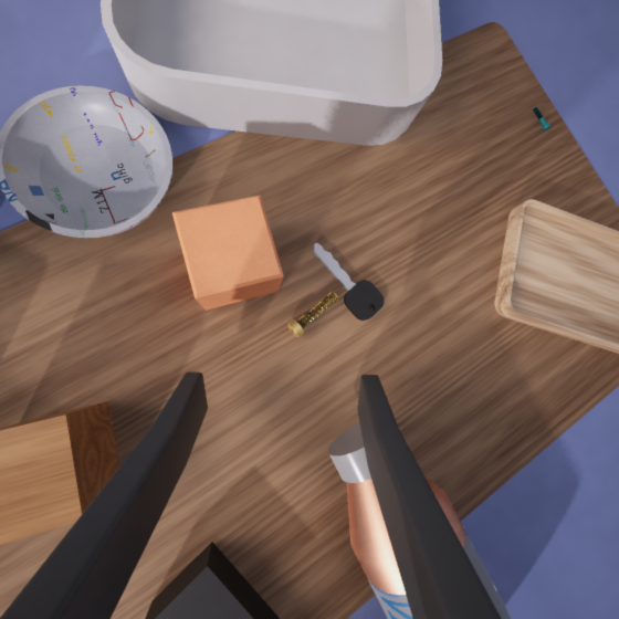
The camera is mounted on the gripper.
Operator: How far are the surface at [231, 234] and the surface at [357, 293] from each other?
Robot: 7.9 cm
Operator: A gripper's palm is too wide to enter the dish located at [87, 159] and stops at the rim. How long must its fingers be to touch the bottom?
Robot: 1.2 cm
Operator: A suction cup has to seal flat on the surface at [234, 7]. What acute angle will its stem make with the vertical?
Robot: 0 degrees
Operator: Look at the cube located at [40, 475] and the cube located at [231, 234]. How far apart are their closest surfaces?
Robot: 6.4 cm
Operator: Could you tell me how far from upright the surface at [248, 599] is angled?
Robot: 0 degrees
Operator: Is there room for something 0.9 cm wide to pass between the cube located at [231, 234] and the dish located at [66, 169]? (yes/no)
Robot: yes
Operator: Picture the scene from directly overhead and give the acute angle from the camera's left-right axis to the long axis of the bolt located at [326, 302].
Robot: 40 degrees
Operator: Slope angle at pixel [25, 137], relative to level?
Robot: 54 degrees
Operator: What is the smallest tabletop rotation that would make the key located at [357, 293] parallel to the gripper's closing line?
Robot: 47 degrees
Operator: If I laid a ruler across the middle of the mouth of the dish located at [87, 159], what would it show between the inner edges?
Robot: 7.1 cm
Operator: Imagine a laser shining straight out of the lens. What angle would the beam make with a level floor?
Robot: 77 degrees
